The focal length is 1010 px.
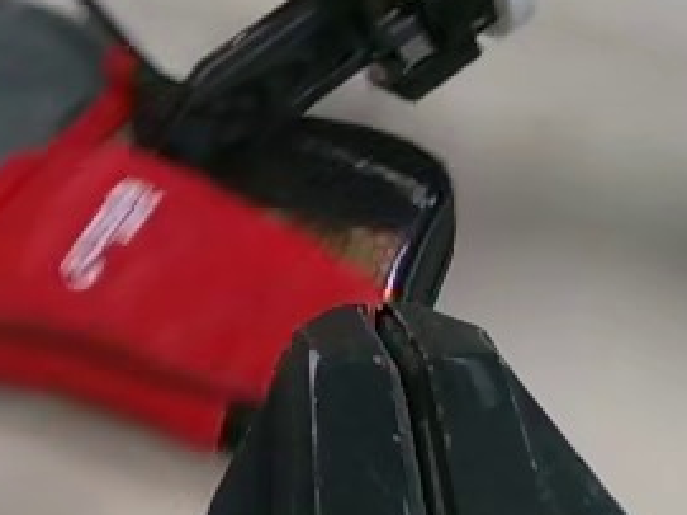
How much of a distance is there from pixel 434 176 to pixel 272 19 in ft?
0.235

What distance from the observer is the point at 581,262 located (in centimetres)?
33.3

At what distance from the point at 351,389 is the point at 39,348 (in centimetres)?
19.4

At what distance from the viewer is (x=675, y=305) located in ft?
1.055

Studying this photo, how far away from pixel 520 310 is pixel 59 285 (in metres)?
0.139

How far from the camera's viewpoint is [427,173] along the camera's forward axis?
32.5cm

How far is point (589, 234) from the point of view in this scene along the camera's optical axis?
343 mm

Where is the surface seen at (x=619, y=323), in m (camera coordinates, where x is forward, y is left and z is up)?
(0.314, -0.085, -0.020)

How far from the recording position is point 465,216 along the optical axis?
13.42 inches

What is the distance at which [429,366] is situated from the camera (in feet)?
0.257

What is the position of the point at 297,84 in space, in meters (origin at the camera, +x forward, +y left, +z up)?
(0.308, 0.014, 0.053)

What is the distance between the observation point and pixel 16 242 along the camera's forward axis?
0.273 meters

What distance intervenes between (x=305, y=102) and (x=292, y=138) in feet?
0.059

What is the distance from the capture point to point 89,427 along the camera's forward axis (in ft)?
0.837

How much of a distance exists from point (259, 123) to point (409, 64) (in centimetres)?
4.9

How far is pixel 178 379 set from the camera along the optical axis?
0.811 ft

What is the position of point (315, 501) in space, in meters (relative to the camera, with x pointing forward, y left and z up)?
(0.064, 0.002, -0.016)

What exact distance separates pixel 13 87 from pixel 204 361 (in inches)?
5.50
